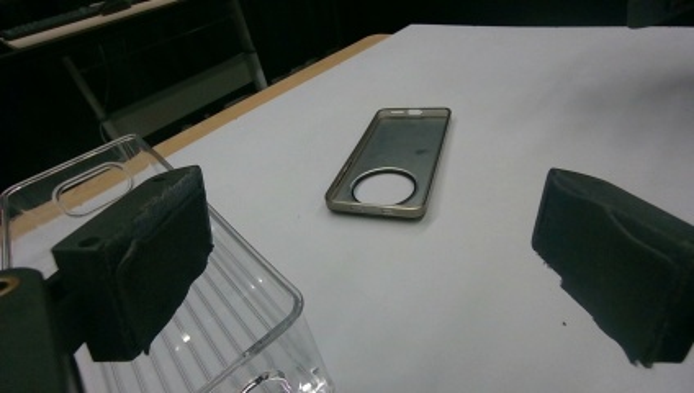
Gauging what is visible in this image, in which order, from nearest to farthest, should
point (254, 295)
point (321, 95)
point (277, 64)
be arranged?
point (254, 295)
point (321, 95)
point (277, 64)

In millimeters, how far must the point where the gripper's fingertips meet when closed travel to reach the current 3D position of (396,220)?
158

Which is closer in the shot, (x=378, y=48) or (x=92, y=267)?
(x=92, y=267)

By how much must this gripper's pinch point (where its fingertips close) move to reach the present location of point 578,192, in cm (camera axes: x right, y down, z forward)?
(4.0, -0.3, -3.6)

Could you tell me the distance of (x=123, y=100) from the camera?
62.94 inches

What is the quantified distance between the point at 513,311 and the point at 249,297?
0.160 m

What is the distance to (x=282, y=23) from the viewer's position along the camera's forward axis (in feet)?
7.641

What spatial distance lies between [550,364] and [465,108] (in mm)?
276

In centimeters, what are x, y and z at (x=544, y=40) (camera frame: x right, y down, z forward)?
(27.6, -21.9, 49.2)

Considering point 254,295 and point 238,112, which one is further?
point 238,112

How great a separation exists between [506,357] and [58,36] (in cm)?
116.9

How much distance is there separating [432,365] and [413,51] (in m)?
0.488

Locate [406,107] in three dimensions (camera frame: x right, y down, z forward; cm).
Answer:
(6.9, -10.3, 40.7)

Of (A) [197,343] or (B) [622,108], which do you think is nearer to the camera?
(A) [197,343]

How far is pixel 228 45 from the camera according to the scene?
1.892 meters

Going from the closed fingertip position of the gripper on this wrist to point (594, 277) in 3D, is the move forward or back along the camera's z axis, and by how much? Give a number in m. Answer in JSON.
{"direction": "back", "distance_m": 0.039}

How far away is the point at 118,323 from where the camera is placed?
64mm

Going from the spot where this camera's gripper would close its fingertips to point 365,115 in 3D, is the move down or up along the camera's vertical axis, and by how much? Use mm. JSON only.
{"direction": "up", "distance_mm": 96}

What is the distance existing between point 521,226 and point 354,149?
0.164 m

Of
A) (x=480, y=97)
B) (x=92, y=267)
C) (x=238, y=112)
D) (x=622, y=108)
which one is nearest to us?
(x=92, y=267)

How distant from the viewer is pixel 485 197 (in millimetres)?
267

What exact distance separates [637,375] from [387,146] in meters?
0.246

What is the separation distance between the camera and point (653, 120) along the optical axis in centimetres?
30.5

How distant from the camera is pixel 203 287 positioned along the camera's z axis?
24.5 cm

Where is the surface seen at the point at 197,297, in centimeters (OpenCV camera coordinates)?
(-10.1, 6.8, 23.9)

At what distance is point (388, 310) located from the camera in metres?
0.207

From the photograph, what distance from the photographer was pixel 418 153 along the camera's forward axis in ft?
1.078
